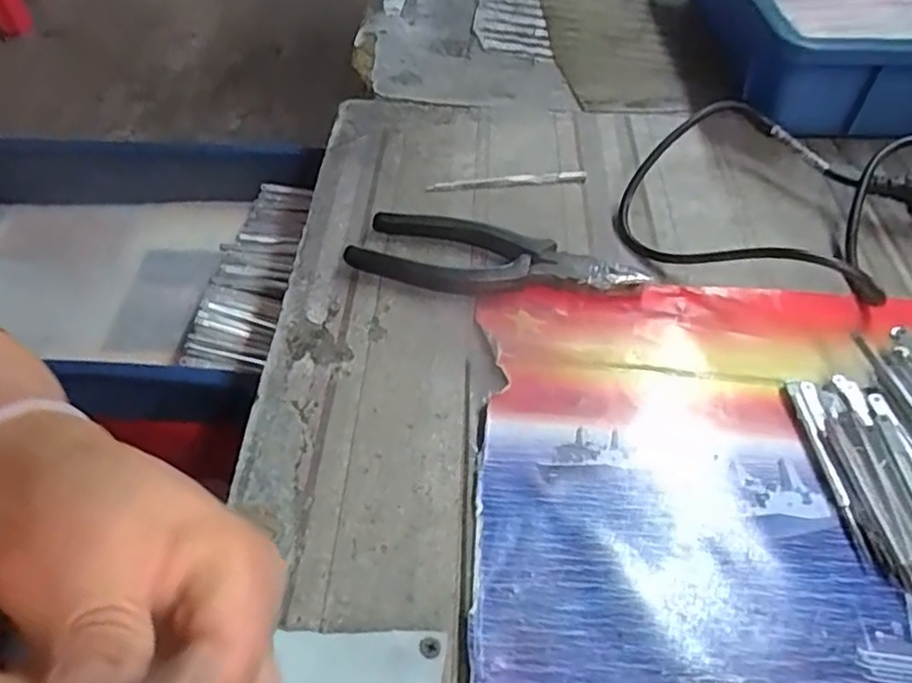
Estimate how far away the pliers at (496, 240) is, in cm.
38.5
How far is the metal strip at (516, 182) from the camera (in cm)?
44.9
